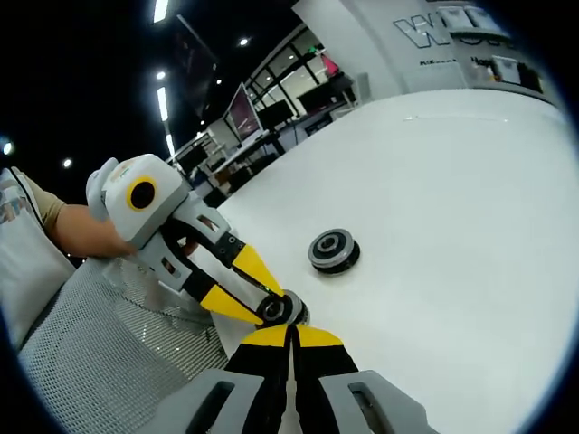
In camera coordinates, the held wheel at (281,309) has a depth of 132 millimetres.
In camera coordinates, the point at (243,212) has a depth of 403 millimetres.
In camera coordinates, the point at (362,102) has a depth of 1661 millimetres.
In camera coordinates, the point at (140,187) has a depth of 102 millimetres.
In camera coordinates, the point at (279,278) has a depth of 190 millimetres.
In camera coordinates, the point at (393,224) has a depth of 161 millimetres.
